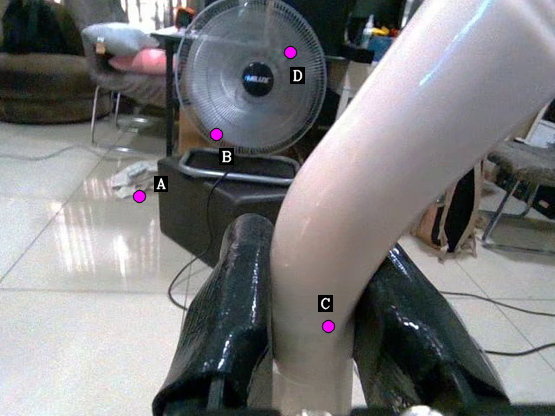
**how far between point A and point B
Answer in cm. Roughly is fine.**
60 cm

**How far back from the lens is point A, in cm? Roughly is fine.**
142 cm

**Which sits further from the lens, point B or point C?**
point B

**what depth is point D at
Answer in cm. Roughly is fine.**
97 cm

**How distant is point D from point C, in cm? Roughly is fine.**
100 cm

